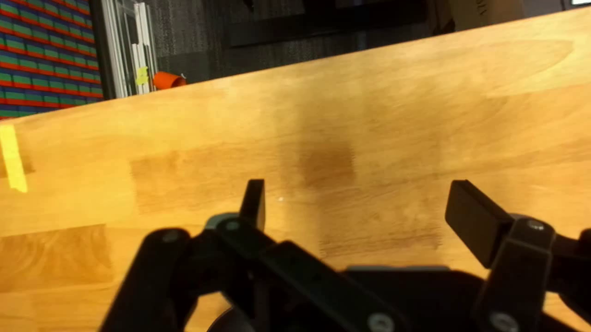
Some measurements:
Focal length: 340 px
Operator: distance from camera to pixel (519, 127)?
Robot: 0.354 m
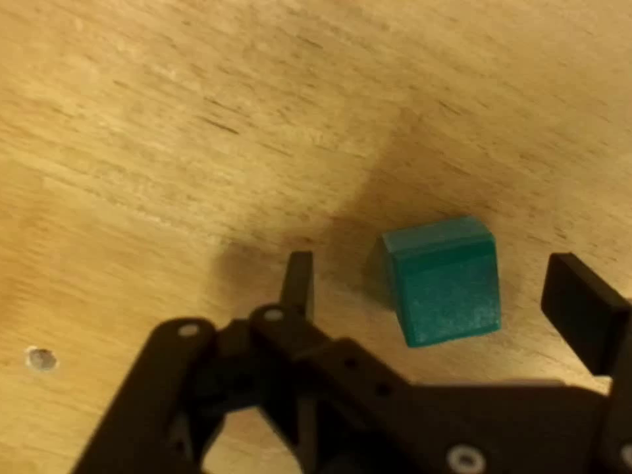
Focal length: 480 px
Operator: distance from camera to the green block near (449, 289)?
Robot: 0.153 m
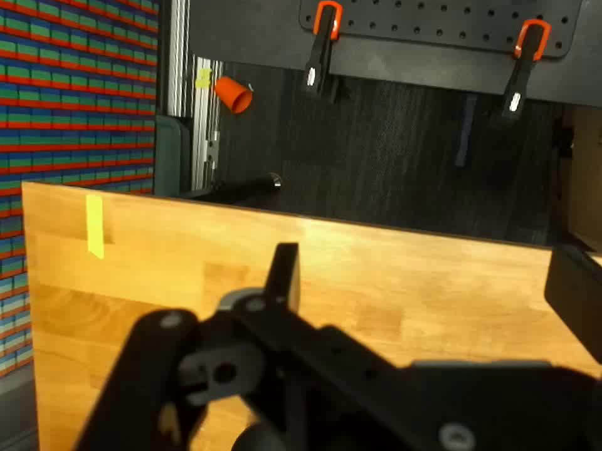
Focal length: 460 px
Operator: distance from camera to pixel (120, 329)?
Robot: 0.710 m
